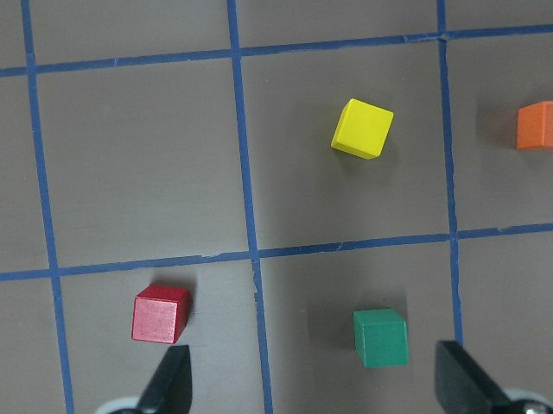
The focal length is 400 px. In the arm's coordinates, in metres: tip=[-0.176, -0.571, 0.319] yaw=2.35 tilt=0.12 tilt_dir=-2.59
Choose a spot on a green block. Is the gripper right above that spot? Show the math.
Green block: pixel (381, 329)
Spot straight below the gripper: (284, 258)
Offset right in the image: about 0.102 m
Offset up in the image: about -0.074 m
Image right, in the arm's axes = (cos(yaw), sin(yaw)) = (cos(2.35), sin(2.35)) = (-0.703, 0.711)
Image up, in the arm's axes = (-sin(yaw), cos(yaw)) = (-0.711, -0.703)
Move = offset right * image right + offset up * image up = 0.102 * (-0.703, 0.711) + (-0.074) * (-0.711, -0.703) = (-0.019, 0.125) m
Goal = tip + move = (-0.176, -0.571) + (-0.019, 0.125) = (-0.195, -0.446) m
Distance to move = sqrt((-0.019)^2 + 0.125^2) = 0.126 m
Lined up (within 0.02 m)? 0.126 >= 0.02, so no
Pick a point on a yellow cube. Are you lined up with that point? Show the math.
Yellow cube: pixel (364, 124)
Spot straight below the gripper: (284, 258)
Offset right in the image: about 0.085 m
Offset up in the image: about 0.147 m
Image right, in the arm's axes = (cos(yaw), sin(yaw)) = (cos(2.35), sin(2.35)) = (-0.703, 0.711)
Image up, in the arm's axes = (-sin(yaw), cos(yaw)) = (-0.711, -0.703)
Move = offset right * image right + offset up * image up = 0.085 * (-0.703, 0.711) + 0.147 * (-0.711, -0.703) = (-0.164, -0.043) m
Goal = tip + move = (-0.176, -0.571) + (-0.164, -0.043) = (-0.340, -0.614) m
Distance to move = sqrt((-0.164)^2 + (-0.043)^2) = 0.170 m
Lined up (within 0.02 m)? 0.170 >= 0.02, so no
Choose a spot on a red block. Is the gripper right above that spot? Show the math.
Red block: pixel (162, 306)
Spot straight below the gripper: (284, 258)
Offset right in the image: about -0.133 m
Offset up in the image: about -0.044 m
Image right, in the arm's axes = (cos(yaw), sin(yaw)) = (cos(2.35), sin(2.35)) = (-0.703, 0.711)
Image up, in the arm's axes = (-sin(yaw), cos(yaw)) = (-0.711, -0.703)
Move = offset right * image right + offset up * image up = -0.133 * (-0.703, 0.711) + (-0.044) * (-0.711, -0.703) = (0.125, -0.064) m
Goal = tip + move = (-0.176, -0.571) + (0.125, -0.064) = (-0.051, -0.635) m
Distance to move = sqrt(0.125^2 + (-0.064)^2) = 0.140 m
Lined up (within 0.02 m)? 0.140 >= 0.02, so no
